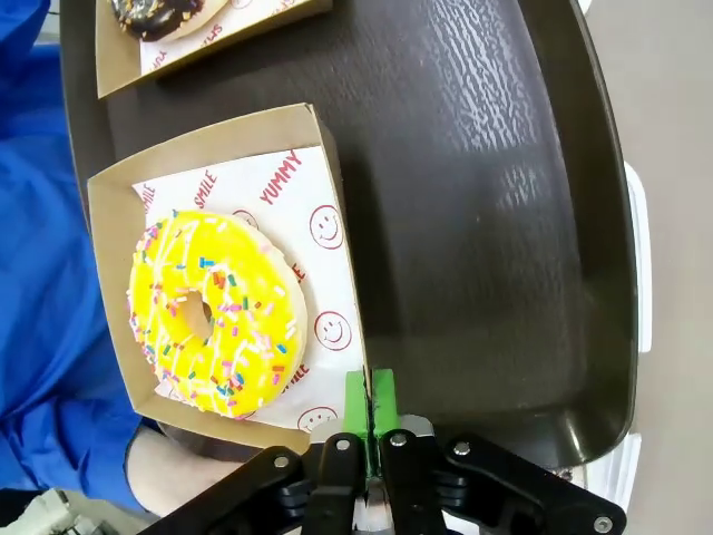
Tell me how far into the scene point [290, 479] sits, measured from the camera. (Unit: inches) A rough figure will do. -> 4 inches.
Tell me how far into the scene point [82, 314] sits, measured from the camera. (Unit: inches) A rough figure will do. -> 13 inches.
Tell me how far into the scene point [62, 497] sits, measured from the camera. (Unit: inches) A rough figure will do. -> 169 inches.
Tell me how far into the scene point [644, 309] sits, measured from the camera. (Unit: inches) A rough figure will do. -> 11 inches.
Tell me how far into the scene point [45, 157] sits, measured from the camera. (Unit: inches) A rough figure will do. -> 12 inches.
